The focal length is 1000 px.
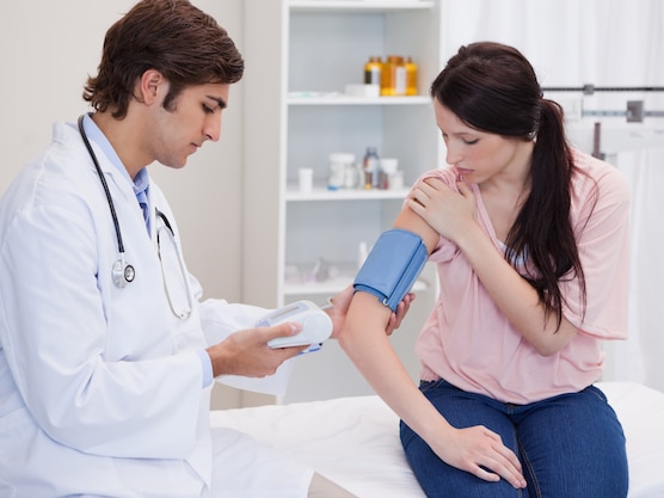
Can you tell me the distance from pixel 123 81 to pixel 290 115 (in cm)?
167

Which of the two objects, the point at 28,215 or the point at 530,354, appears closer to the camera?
the point at 28,215

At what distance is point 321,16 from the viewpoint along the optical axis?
10.9ft

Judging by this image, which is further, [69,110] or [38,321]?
[69,110]

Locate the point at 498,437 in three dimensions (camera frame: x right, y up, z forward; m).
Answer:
(0.31, -0.35, 1.88)

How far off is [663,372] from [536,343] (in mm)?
1869

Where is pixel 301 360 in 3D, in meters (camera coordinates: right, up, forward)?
(-0.11, -0.39, 3.56)

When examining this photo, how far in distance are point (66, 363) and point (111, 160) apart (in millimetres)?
385

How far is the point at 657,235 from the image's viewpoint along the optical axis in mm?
3579

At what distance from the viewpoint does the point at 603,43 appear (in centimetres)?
347

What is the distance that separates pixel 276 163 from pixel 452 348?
3.61ft

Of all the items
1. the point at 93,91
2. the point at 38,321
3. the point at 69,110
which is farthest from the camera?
the point at 69,110

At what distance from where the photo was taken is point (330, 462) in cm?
203

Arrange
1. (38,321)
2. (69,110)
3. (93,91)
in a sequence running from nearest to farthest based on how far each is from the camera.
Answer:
(38,321) < (93,91) < (69,110)

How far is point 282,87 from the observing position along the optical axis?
115 inches

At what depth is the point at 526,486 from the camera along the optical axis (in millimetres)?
1837

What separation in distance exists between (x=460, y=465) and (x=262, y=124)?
1588 millimetres

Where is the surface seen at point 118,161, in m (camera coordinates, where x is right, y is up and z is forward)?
(-0.37, 0.15, 1.74)

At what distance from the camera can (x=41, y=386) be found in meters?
1.54

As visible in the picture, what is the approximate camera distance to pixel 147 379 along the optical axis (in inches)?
62.8

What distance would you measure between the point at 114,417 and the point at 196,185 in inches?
72.8

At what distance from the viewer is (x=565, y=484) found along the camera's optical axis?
1829 millimetres

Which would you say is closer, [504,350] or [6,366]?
[6,366]
